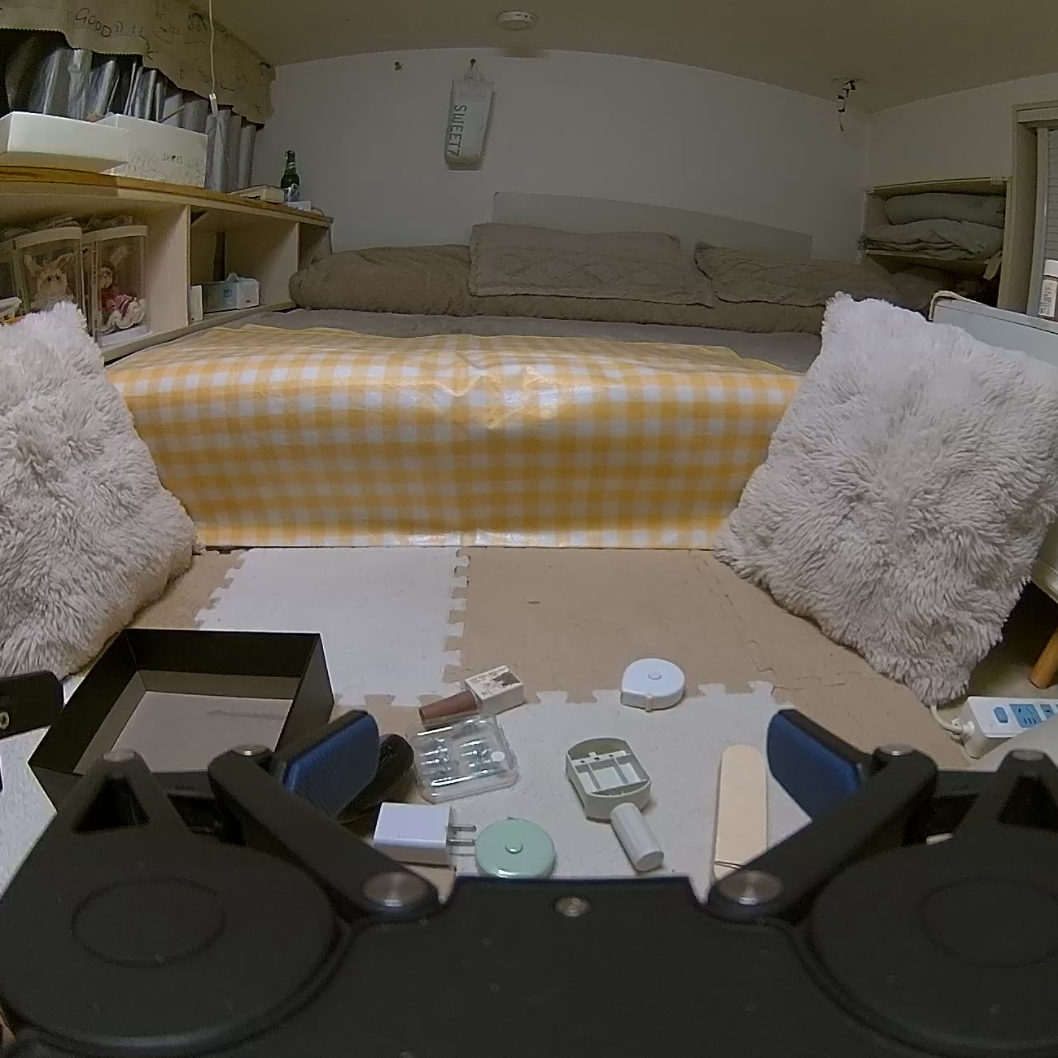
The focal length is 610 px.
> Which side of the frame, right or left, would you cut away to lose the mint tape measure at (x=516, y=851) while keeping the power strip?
Left
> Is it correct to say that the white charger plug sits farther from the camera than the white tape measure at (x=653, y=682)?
No
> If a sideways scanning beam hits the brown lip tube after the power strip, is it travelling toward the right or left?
Left
